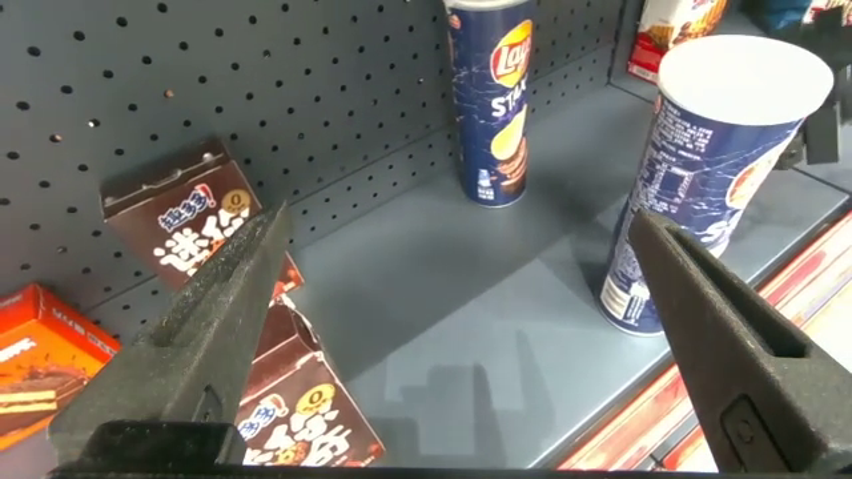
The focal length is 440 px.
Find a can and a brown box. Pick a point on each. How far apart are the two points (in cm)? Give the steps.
Can: at (489, 21), depth ~ 31.1 cm
Brown box: at (176, 206), depth ~ 30.4 cm
Difference in the image plane ~ 25.7 cm
Depth difference = 31.1 - 30.4 = 0.7 cm
Total distance = sqrt(difference in the image plane**2 + depth difference**2) = sqrt(25.7**2 + 0.7**2) = 25.7 cm
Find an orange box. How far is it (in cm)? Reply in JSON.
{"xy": [57, 347], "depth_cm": 32.2}
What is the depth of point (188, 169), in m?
0.310
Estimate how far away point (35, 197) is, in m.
0.298
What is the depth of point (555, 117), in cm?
54.6
